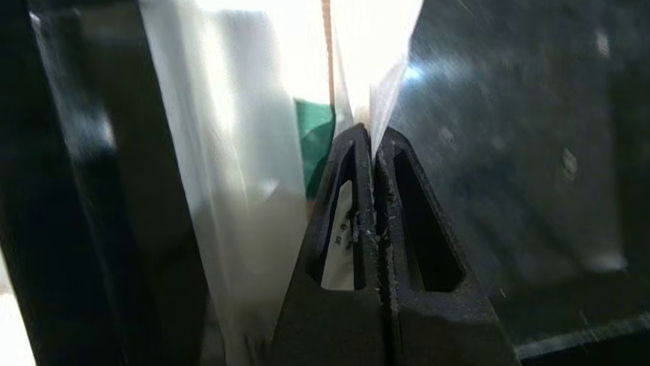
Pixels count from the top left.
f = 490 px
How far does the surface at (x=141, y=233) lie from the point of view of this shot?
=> 151 millimetres.
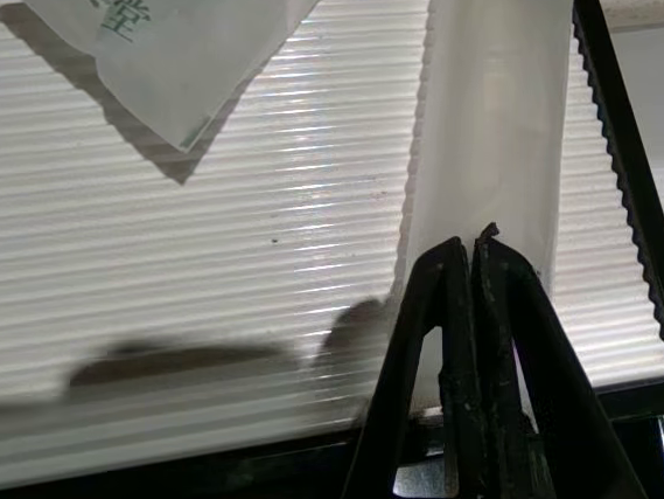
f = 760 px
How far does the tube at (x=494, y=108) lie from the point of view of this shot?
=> 169 millimetres.
